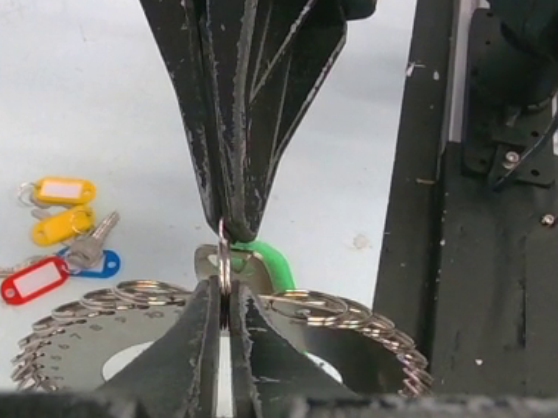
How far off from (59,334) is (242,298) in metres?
0.083

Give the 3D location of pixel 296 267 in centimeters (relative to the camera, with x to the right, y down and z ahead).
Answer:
(1.2, 4.2, 42.1)

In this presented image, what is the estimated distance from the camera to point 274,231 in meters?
0.436

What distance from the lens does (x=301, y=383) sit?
83mm

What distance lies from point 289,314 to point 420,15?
0.497 metres

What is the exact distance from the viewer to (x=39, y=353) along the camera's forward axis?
186 mm

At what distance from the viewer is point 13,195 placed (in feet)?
1.433

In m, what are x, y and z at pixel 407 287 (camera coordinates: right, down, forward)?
(0.093, 0.058, 0.427)

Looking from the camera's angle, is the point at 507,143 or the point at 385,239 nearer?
the point at 385,239

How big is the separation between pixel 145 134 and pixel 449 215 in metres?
0.253

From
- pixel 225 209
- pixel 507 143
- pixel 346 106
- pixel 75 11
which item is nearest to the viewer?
pixel 225 209

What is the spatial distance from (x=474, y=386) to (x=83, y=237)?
289 mm

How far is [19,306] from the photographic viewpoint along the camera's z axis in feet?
1.268

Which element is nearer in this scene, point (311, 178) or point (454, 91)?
point (311, 178)

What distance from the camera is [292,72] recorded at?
0.595 ft

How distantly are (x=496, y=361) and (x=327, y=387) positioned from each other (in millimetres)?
346

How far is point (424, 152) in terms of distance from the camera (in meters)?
0.501

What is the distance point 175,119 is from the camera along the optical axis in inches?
19.26

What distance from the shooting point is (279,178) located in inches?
18.25

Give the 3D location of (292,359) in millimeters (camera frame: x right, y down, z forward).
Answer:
(2, 25, 94)

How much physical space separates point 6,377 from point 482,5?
538 mm

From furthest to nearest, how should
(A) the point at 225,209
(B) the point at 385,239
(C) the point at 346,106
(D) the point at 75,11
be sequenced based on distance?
(D) the point at 75,11, (C) the point at 346,106, (B) the point at 385,239, (A) the point at 225,209
